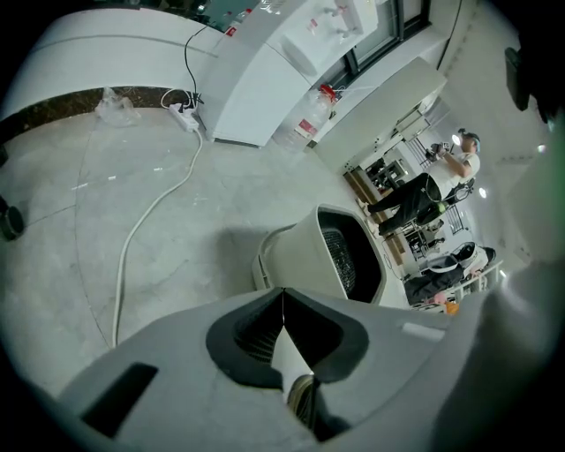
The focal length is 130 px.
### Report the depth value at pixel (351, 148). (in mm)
1314 millimetres

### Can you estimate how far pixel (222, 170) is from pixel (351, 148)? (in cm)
149.6 centimetres

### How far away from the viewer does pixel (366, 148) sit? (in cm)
132.1 centimetres

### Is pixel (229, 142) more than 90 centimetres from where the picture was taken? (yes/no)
no

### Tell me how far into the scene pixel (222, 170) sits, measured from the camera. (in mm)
421 millimetres

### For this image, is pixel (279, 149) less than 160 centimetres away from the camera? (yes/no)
yes

